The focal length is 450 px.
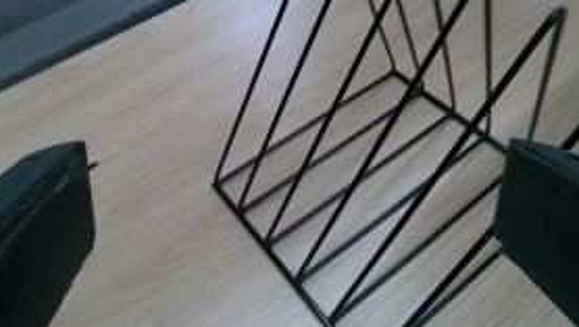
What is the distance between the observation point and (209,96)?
389 millimetres

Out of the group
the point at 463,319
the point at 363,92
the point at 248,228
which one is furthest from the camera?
the point at 363,92

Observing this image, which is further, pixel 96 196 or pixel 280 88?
pixel 280 88

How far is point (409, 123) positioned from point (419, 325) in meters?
0.16

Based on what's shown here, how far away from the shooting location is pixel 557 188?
82 mm

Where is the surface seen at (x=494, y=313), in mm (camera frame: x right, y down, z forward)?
(120, 88, 287)

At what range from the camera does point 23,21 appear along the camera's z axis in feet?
4.51

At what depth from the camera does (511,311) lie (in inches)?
11.31

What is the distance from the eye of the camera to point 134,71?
0.41m

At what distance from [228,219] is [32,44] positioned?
1310 millimetres

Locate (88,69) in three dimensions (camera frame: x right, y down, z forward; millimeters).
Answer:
(-192, -89, 410)

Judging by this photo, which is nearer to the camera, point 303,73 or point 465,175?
point 465,175

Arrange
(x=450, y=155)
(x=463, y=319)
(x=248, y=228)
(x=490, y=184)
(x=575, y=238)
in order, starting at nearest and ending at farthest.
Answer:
(x=575, y=238) < (x=450, y=155) < (x=463, y=319) < (x=248, y=228) < (x=490, y=184)

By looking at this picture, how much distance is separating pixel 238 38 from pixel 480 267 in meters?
0.29

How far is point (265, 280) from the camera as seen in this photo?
29.6cm

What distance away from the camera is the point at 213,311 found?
11.19 inches

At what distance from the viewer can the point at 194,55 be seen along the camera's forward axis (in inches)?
16.55

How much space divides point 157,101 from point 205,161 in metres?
0.08

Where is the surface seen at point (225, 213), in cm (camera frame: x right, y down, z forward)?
(-4.6, 3.5, 32.3)

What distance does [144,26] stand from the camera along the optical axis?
0.45 metres

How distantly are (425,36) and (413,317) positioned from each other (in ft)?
0.93

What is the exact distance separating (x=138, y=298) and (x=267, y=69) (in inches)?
8.83

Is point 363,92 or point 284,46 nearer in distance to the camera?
point 363,92
